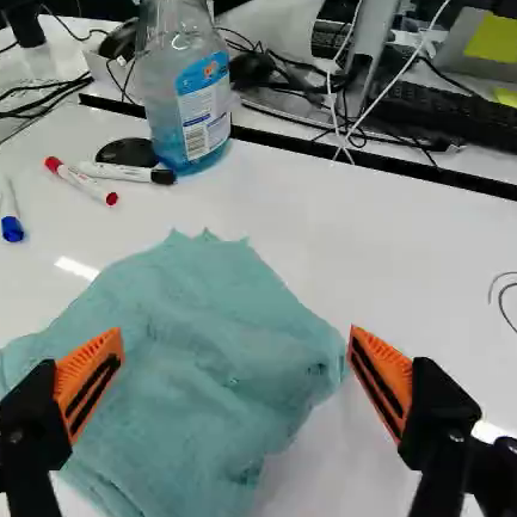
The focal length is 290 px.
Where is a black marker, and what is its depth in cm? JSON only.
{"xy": [127, 172], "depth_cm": 34.5}
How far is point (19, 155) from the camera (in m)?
0.382
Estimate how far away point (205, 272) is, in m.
0.260
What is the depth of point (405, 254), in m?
0.291
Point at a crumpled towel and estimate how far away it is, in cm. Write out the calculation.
Pixel: (197, 368)
Edge pixels: (75, 487), (282, 282)
Span in the image = √((282 − 75)² + (487 − 282)²) = 291 px
True span ≈ 20.3 cm
Distance = focal length × true span ÷ span in the image = 290 × 20.3 ÷ 291 = 20.2 cm
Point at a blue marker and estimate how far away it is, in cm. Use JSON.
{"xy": [10, 210], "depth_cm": 30.7}
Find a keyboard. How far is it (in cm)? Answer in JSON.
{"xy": [490, 127], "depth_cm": 38.0}
